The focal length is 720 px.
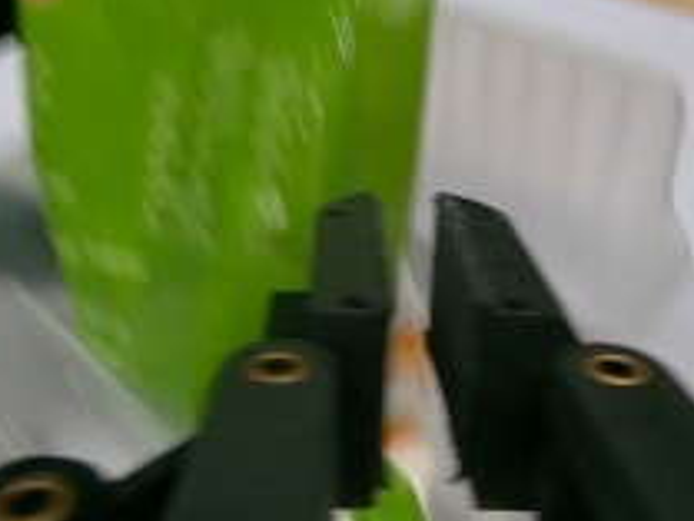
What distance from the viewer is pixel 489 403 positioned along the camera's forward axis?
0.079 metres

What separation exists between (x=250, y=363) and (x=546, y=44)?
0.541ft

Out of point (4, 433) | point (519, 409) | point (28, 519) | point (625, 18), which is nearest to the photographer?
point (28, 519)

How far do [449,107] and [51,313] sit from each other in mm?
142

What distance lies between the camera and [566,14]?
15.34 inches

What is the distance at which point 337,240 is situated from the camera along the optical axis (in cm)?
9.6

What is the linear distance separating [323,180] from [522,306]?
50mm

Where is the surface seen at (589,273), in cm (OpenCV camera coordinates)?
(7.9, 0.4, 23.6)

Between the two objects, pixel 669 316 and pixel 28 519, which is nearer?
pixel 28 519

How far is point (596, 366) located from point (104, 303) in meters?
0.122

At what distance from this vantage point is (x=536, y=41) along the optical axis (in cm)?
20.6

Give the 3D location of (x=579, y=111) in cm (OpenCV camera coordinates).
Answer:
(6.7, -4.3, 20.6)

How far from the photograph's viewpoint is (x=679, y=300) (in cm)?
24.9

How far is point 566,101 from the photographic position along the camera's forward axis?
0.683ft

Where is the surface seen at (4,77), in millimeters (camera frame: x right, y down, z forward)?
(-191, -102, 394)

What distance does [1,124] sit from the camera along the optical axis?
36.3 centimetres

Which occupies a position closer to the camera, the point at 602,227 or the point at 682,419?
the point at 682,419

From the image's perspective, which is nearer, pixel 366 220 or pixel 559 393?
pixel 559 393

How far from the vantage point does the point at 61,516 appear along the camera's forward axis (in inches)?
2.26

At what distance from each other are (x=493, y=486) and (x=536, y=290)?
23 millimetres

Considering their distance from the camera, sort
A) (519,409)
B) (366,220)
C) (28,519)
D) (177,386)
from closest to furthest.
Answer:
(28,519)
(519,409)
(366,220)
(177,386)

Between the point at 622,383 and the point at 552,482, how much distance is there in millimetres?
14

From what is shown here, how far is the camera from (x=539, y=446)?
79mm
